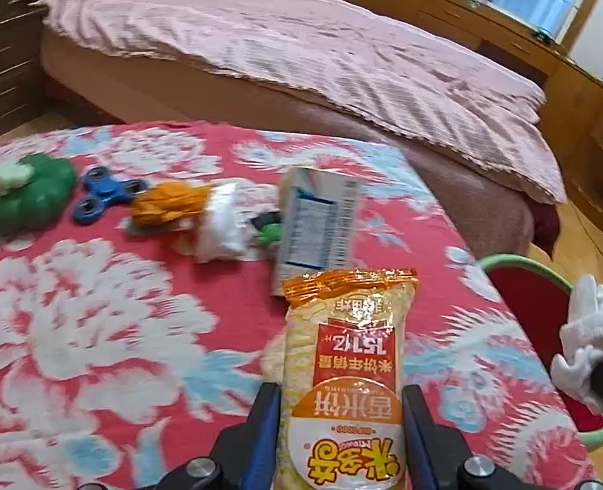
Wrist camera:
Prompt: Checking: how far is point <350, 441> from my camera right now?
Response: 96 mm

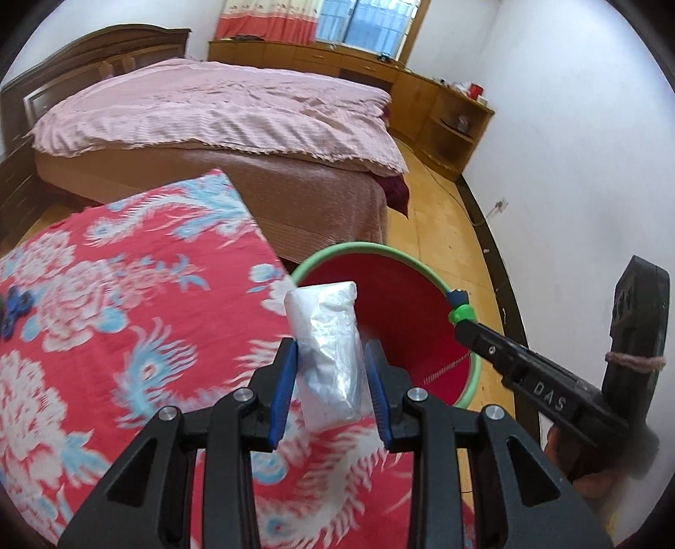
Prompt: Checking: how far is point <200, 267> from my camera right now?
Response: 232 mm

